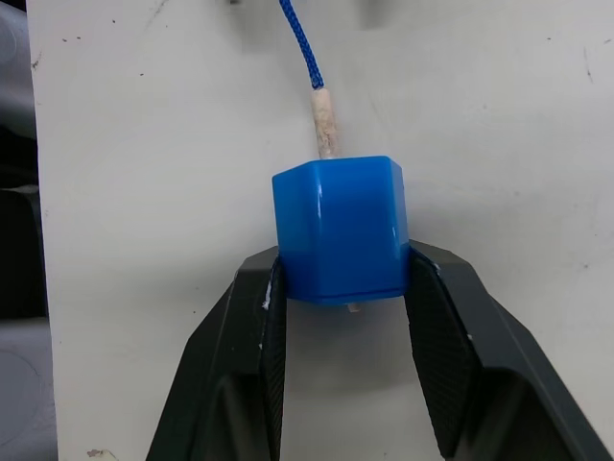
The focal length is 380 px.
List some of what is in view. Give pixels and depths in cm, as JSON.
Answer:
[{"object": "blue block", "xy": [340, 230], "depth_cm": 8.1}]

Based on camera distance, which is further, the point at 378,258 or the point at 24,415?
the point at 24,415

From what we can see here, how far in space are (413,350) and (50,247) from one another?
10.0 centimetres

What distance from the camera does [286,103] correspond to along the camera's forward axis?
0.11 meters

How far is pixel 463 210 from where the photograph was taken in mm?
103

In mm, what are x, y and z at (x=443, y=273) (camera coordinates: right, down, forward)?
(27, 9, 73)

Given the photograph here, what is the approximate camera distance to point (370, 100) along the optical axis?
10.9 cm

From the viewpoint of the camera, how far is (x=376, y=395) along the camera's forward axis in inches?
3.52

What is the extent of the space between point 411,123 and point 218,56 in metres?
0.06

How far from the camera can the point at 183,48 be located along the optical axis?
0.375ft

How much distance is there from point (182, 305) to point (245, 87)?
6.5 centimetres

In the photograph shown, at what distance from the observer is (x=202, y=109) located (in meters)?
0.11

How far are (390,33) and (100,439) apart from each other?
14.0 cm

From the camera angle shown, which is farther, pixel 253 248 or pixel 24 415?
pixel 24 415

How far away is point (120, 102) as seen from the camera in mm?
111

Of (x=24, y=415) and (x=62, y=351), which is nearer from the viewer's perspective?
(x=62, y=351)

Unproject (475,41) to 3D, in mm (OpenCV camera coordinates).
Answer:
(51, -56, 113)

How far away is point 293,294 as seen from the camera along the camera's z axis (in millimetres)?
87
